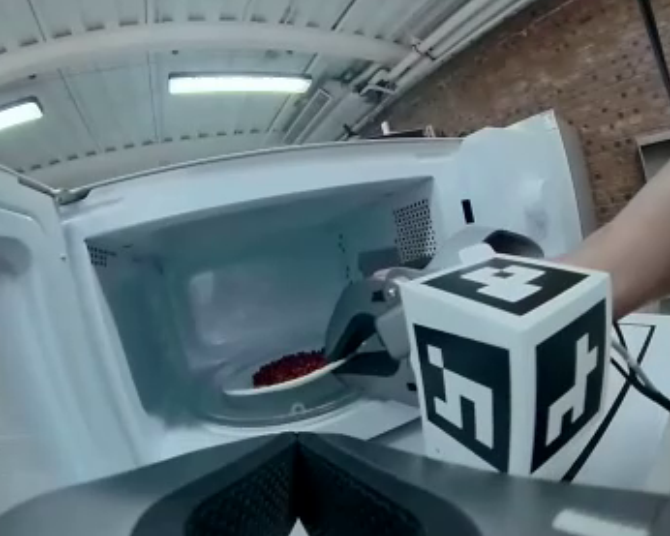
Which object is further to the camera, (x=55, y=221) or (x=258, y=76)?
(x=258, y=76)

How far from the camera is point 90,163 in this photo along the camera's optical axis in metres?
2.765

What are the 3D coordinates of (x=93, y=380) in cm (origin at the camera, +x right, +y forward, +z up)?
(-14.3, 13.2, -6.6)

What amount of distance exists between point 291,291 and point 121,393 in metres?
0.337

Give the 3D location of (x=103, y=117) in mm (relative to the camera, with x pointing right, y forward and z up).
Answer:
(-2204, 2195, 1547)

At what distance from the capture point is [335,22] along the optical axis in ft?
6.725

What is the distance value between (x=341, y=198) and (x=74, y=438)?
0.263m

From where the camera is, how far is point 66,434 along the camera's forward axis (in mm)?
97

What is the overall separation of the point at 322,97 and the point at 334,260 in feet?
10.301

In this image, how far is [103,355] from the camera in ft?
0.488

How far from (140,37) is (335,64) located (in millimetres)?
1788

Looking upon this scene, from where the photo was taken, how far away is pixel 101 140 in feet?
8.251

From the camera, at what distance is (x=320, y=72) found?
2703 mm

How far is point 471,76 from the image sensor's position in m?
2.226

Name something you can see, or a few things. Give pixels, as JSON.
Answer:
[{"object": "plate", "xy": [287, 386]}]

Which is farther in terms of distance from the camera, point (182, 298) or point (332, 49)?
point (332, 49)

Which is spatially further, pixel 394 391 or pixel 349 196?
pixel 349 196

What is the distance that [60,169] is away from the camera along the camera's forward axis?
2.547 metres
